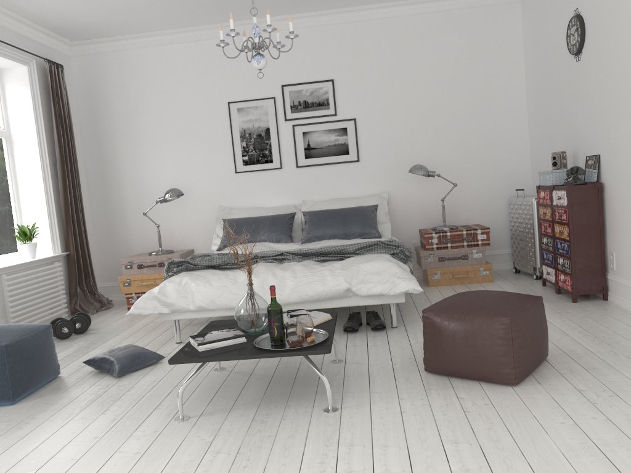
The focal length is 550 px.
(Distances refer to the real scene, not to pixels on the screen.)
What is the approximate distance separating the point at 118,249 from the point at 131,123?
58.6 inches

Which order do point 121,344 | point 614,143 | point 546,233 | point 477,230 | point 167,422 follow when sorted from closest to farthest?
point 167,422 < point 614,143 < point 121,344 < point 546,233 < point 477,230

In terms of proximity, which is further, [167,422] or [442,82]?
[442,82]

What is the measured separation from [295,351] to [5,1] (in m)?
4.40

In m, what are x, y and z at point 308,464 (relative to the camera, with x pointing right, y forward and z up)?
(-0.03, 2.18, -0.91)

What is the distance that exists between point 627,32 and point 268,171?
375 centimetres

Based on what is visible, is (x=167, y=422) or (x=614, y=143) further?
(x=614, y=143)

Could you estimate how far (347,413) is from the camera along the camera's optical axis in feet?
8.65

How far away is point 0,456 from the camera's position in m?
2.52

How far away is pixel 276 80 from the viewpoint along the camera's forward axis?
6.18m

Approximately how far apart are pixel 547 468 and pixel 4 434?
2560 mm

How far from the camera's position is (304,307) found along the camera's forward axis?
406 cm

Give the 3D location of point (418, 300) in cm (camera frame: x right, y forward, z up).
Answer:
(94, 498, -58)

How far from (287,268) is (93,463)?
6.91ft

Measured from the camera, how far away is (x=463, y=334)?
2844 millimetres

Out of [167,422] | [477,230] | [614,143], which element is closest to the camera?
[167,422]

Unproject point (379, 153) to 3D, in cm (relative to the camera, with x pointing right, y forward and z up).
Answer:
(72, 616, 93)

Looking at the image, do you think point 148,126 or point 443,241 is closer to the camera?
point 443,241

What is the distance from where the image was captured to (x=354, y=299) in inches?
158

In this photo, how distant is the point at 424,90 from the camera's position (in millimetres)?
6059

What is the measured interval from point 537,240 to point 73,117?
524 cm

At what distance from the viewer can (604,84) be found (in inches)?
162

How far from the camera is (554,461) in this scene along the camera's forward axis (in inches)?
79.9
